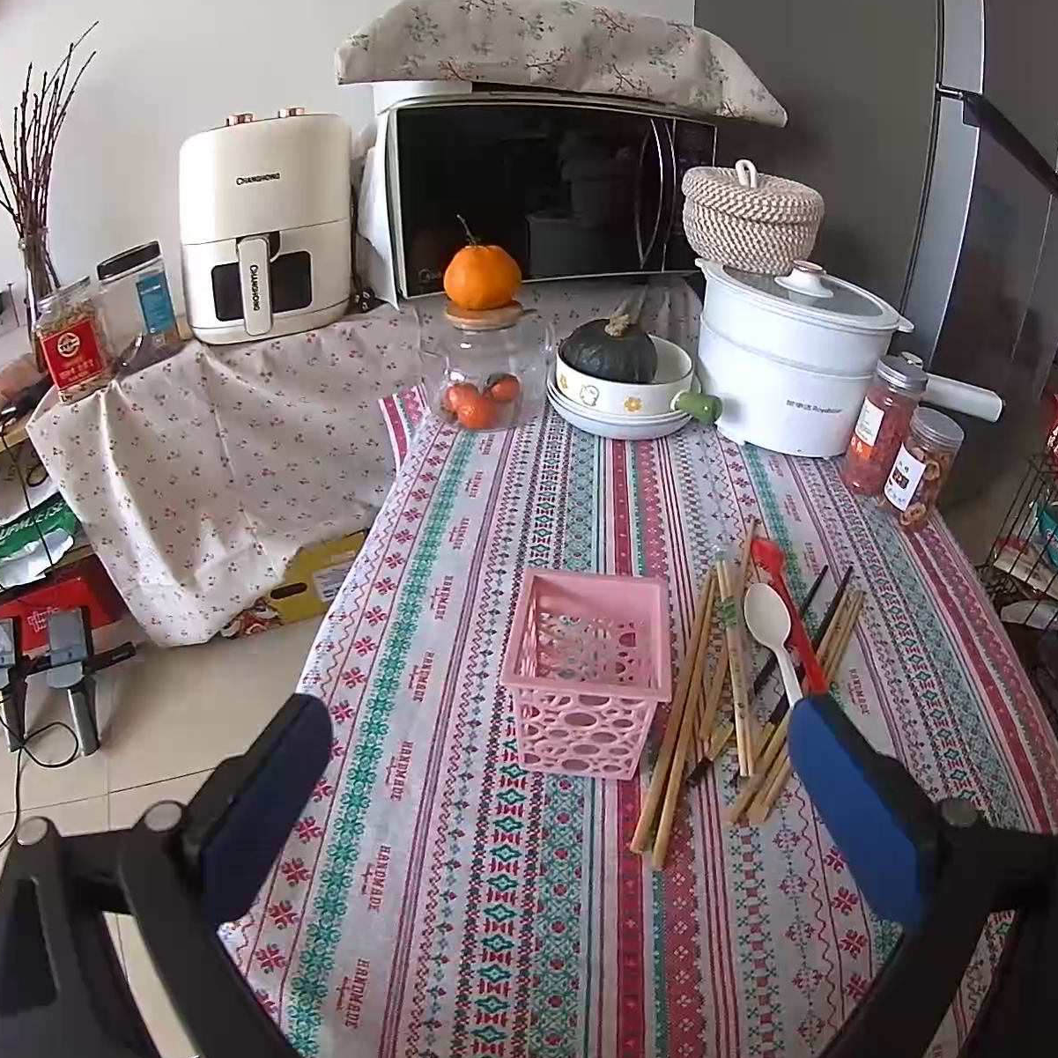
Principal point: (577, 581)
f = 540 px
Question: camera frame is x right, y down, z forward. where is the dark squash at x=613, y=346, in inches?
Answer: (2.2, -8.0, 20.6)

